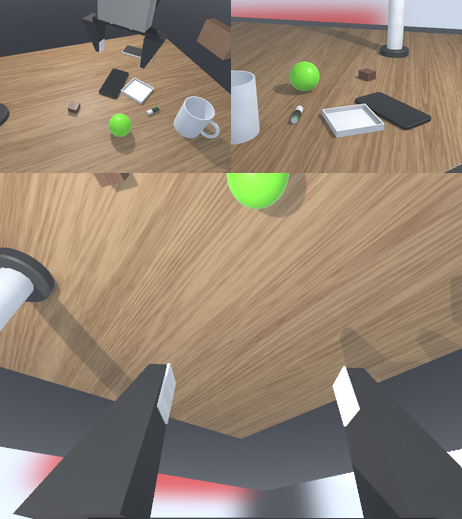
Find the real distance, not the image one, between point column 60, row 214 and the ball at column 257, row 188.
Straight line: 26.9 cm.

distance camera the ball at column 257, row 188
Depth: 24.9 cm.

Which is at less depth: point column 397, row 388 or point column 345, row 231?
Pretty sure it's point column 345, row 231.

